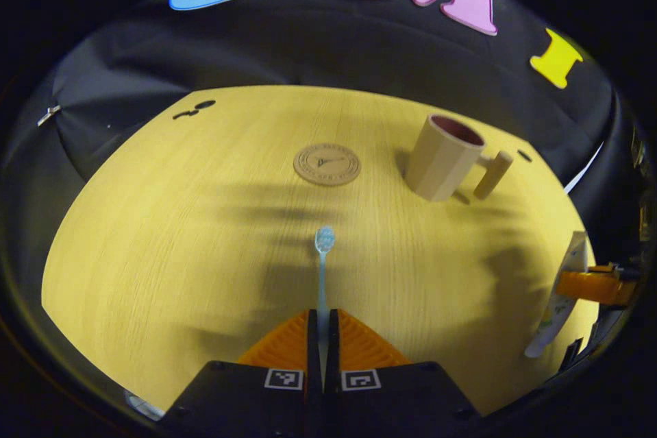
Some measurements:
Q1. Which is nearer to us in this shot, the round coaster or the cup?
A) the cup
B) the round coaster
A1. A

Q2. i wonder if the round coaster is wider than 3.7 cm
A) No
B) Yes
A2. B

